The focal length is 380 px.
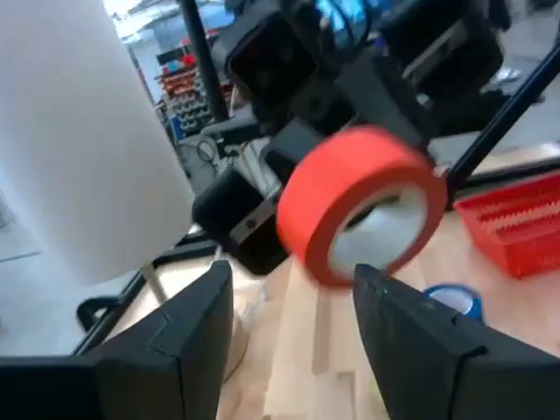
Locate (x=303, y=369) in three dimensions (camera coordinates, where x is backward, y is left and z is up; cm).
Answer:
(-38.8, -2.4, -16.4)

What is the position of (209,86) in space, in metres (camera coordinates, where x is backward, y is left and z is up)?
(-1.058, 0.200, 0.347)

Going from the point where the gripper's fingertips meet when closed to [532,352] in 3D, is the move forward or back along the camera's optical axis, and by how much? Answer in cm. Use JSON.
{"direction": "back", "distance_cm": 4.7}

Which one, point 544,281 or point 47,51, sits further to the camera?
point 544,281

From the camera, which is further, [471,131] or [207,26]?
[207,26]

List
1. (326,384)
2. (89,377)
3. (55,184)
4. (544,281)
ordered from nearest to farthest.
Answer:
(89,377), (55,184), (326,384), (544,281)

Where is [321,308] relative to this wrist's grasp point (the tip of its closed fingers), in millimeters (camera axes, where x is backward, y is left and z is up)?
(-357, -46, -101)

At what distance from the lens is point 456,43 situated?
0.208 m

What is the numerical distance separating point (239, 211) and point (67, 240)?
0.587 feet

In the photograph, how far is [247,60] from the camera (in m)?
0.206

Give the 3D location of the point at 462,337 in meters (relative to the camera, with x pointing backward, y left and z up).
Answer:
(-0.066, -0.031, -0.022)

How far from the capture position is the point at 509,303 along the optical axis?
391 millimetres

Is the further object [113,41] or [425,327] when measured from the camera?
[113,41]

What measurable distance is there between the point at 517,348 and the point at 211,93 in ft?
3.570

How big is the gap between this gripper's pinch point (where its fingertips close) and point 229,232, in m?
0.114

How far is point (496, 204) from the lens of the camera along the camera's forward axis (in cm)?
49.7

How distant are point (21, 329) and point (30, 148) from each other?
8.379 ft

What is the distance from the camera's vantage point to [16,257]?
3.280 metres

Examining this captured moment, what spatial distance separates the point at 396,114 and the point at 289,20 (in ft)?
0.269

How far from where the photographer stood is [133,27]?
4055 millimetres

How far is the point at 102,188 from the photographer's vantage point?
30.0 cm

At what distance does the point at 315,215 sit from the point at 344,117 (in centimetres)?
10.5

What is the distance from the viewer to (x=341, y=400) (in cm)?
34.5

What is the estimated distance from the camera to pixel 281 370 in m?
0.396

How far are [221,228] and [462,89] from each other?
0.156 meters

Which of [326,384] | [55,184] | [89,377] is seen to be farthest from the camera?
[326,384]

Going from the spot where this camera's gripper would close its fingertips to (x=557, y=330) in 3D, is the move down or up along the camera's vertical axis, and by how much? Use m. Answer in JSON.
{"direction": "down", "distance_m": 0.089}
